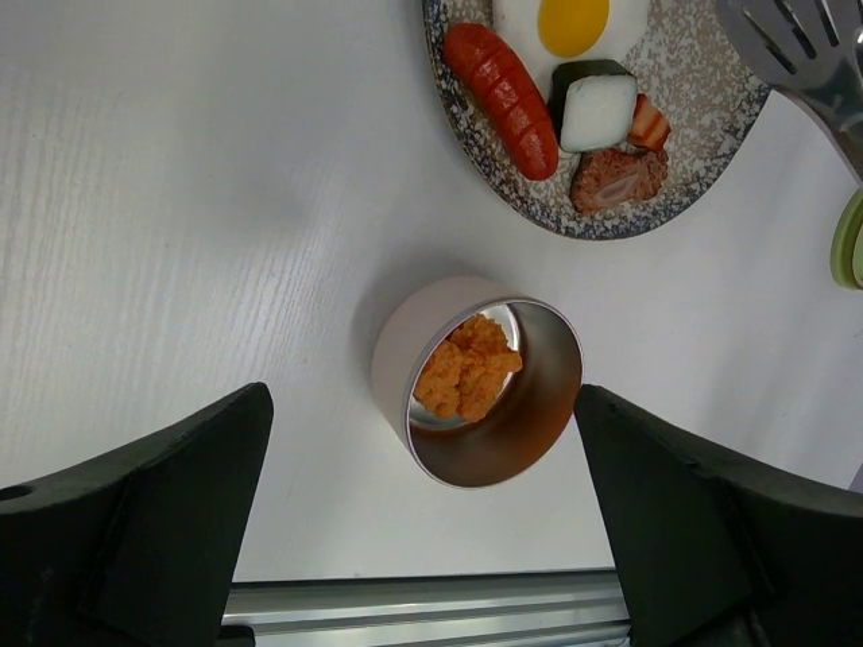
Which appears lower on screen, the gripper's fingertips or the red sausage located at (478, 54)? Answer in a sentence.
The gripper's fingertips are lower in the camera image.
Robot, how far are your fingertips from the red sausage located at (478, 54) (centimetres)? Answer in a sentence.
The separation between the fingertips and the red sausage located at (478, 54) measures 18.5 cm.
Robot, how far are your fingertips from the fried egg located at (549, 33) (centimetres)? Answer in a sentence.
The separation between the fingertips and the fried egg located at (549, 33) measures 22.3 cm.
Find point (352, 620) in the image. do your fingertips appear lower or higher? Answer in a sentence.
In the image, the fingertips appear higher than point (352, 620).
